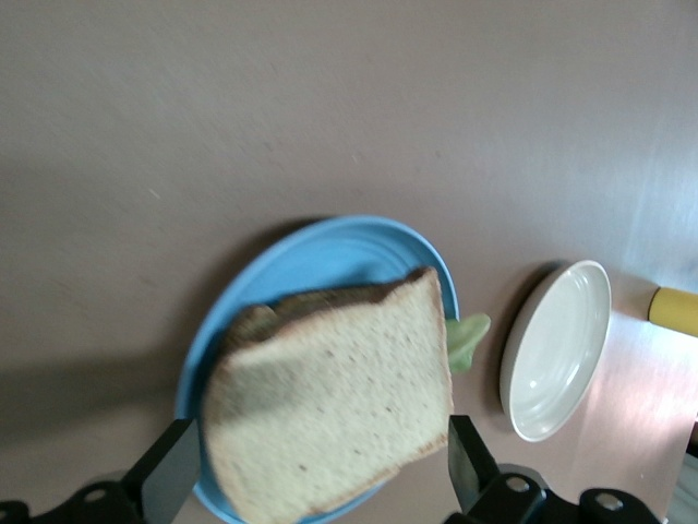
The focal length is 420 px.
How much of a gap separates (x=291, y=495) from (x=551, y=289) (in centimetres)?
29.4

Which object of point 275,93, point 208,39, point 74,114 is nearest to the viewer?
point 74,114

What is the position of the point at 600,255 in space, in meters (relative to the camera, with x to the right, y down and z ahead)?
(0.297, -0.013, 0.503)

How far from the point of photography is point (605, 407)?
65.1 cm

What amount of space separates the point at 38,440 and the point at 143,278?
84 millimetres

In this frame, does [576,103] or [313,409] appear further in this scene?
[576,103]

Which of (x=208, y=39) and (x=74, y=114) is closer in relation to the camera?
(x=74, y=114)

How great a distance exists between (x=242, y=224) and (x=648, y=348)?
30.14 inches

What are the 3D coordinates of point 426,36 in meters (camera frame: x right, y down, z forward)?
(0.048, -0.147, 0.268)

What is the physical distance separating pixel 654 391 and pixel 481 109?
78.0 centimetres

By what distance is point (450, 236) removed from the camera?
327mm

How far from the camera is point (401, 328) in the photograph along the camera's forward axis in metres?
0.247

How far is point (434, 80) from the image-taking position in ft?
0.920

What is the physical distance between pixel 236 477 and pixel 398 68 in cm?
24.9

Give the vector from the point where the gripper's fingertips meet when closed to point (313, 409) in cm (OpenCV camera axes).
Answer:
(-1.0, 1.4, 6.1)

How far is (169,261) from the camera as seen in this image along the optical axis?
20.5cm

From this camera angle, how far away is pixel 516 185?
14.32 inches

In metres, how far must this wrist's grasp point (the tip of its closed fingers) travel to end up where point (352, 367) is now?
0.070

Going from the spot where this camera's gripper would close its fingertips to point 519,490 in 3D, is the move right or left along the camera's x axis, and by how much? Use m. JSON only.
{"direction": "right", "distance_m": 0.051}

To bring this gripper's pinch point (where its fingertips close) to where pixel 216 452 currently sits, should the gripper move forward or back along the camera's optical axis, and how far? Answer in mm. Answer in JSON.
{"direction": "forward", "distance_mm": 41}

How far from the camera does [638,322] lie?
2.132ft

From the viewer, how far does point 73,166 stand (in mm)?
173

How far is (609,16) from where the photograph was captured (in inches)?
15.47

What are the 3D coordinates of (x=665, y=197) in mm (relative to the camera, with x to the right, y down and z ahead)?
(443, -99, 592)

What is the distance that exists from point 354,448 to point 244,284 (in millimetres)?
116

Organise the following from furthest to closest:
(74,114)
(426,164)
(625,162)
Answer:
1. (625,162)
2. (426,164)
3. (74,114)

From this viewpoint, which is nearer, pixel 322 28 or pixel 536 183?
pixel 322 28
